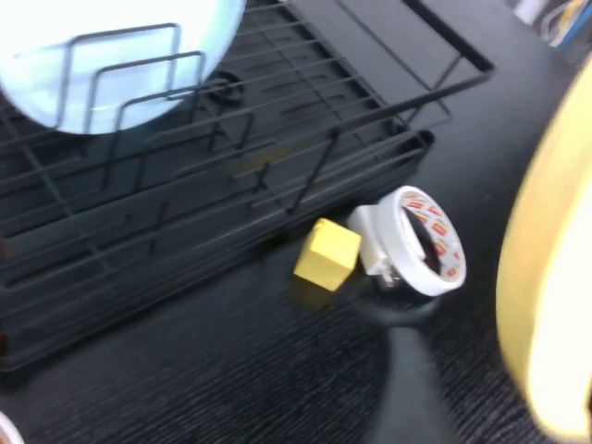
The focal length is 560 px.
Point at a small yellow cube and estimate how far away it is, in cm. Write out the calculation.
Location: (326, 252)
Edge pixels: (314, 285), (343, 226)
Size in the image = sqrt((343 - 314)^2 + (285 - 226)^2) = 66 px
Real size ≈ 5.3 cm
Distance from the camera = focal length * real size / size in the image = 560 * 5.3 / 66 = 45.0 cm
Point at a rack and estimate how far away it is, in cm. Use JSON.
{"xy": [277, 140], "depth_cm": 53.7}
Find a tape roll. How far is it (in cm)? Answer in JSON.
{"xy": [420, 242], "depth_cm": 51.0}
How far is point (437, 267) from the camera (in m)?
0.495
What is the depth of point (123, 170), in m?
0.436
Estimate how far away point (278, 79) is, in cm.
59.6
